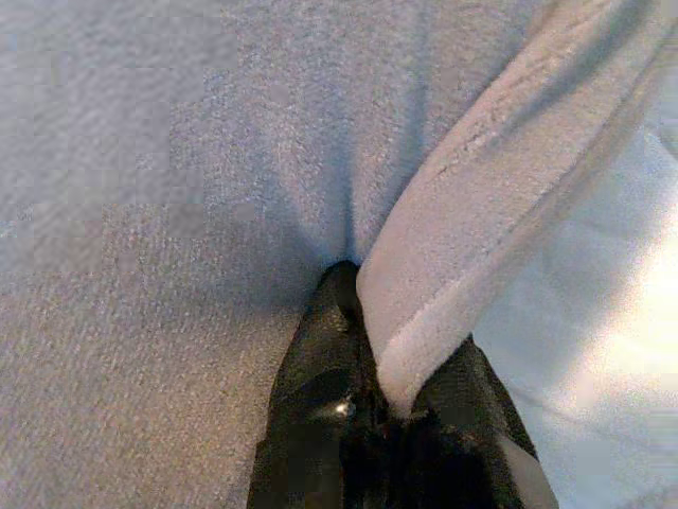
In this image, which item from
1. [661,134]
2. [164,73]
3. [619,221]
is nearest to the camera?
[164,73]

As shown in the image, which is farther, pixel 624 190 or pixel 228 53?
pixel 624 190

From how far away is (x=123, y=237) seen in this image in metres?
0.064

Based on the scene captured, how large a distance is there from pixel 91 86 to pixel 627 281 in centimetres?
13.4

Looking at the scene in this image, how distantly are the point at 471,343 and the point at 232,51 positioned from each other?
56mm

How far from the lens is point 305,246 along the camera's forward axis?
3.25 inches

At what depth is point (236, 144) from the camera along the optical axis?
6.7 centimetres

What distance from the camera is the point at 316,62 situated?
0.065 meters

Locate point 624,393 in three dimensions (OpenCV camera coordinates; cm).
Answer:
(7.8, 3.8, 11.6)

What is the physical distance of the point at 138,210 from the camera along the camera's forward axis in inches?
2.51

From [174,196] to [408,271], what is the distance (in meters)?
0.038

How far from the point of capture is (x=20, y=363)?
0.208 ft

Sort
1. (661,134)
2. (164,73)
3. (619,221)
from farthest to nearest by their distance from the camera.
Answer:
1. (619,221)
2. (661,134)
3. (164,73)

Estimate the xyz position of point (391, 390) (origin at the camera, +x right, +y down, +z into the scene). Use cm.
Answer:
(0.8, 2.0, 6.2)

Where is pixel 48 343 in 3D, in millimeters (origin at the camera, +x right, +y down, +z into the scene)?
(-43, 13, 64)

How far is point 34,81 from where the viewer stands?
0.057 meters

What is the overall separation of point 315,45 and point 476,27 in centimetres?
2.6

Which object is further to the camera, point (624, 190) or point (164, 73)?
point (624, 190)

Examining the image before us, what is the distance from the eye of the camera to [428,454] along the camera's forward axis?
5.8 centimetres

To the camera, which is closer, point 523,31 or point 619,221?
point 523,31

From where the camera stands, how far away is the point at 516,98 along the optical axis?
6.7 centimetres

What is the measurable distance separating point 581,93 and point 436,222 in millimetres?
31

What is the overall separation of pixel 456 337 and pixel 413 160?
1.23 inches
